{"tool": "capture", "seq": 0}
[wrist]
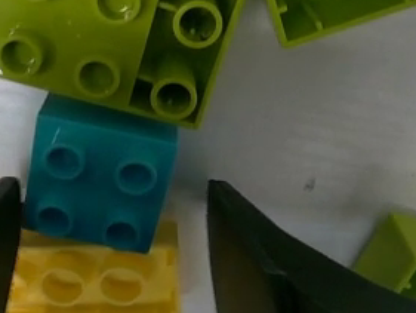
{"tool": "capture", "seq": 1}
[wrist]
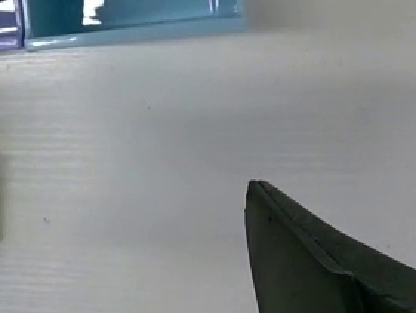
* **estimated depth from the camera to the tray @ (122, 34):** 18.5 centimetres
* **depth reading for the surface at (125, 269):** 28.3 centimetres
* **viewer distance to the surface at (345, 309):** 8.3 centimetres
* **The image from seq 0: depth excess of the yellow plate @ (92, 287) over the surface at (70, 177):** 3.3 centimetres
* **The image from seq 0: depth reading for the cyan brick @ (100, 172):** 12.7 centimetres
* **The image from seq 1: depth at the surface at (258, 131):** 27.3 centimetres
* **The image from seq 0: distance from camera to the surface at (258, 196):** 15.5 centimetres
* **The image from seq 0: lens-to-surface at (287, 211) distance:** 15.7 centimetres
